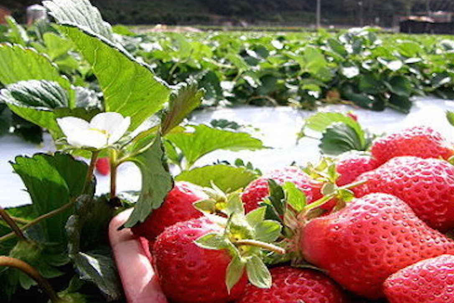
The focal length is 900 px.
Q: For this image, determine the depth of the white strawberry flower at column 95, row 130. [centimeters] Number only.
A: 32.0
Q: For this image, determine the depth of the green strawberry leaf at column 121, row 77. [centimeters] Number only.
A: 33.8
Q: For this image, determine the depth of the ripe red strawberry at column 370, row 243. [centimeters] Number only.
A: 32.4
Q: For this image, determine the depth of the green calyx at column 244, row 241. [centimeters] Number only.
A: 30.6
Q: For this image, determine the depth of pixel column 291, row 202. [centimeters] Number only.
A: 33.2
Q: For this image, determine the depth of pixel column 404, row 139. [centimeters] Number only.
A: 40.9
